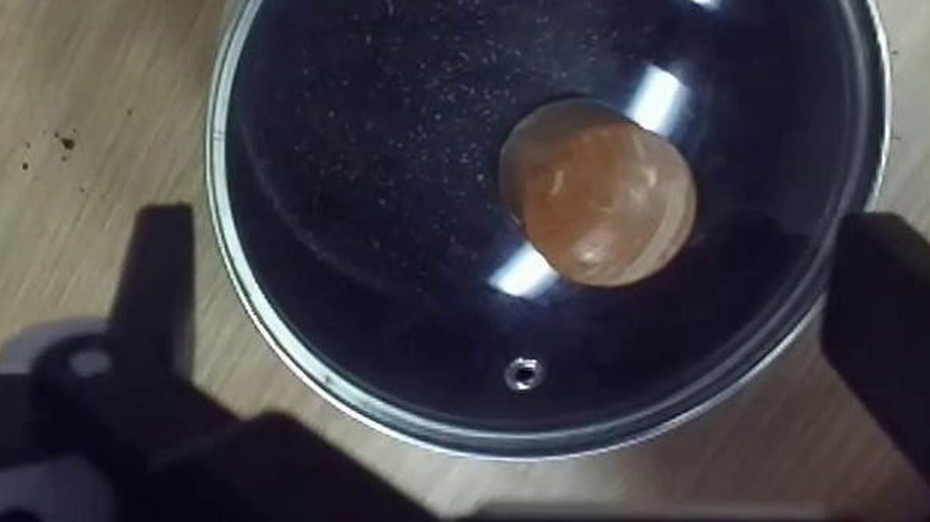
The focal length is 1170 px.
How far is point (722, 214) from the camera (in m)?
0.288
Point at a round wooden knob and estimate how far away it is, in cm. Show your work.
Location: (596, 177)
Opposite edges: (524, 118), (667, 261)
Size in pixels = √((667 − 524)² + (261 − 118)²) = 202 px
True size ≈ 4.3 cm
Depth = focal length × true size / size in pixels = 1170 × 4.3 / 202 = 24.9 cm
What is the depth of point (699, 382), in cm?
29.3
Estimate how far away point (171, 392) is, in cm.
11.1
